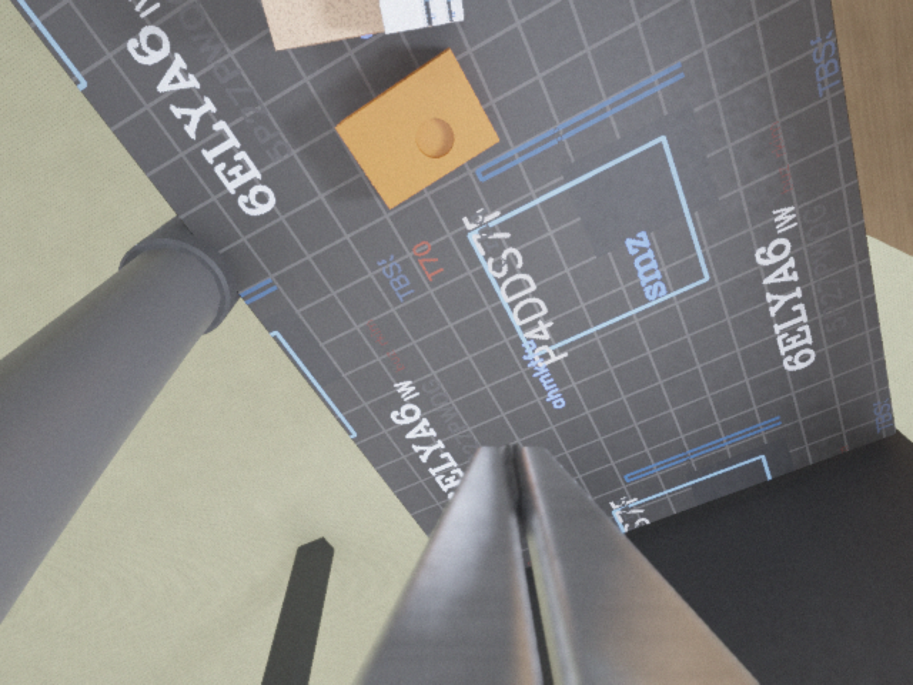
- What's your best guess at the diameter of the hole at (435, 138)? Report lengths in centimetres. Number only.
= 3
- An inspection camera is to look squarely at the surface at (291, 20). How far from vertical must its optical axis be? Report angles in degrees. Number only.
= 0
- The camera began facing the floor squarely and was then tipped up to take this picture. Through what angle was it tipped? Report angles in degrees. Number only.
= 29
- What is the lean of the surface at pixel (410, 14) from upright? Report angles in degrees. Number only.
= 79
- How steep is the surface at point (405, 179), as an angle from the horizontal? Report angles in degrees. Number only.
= 0
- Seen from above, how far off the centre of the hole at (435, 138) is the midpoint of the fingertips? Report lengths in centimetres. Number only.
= 2
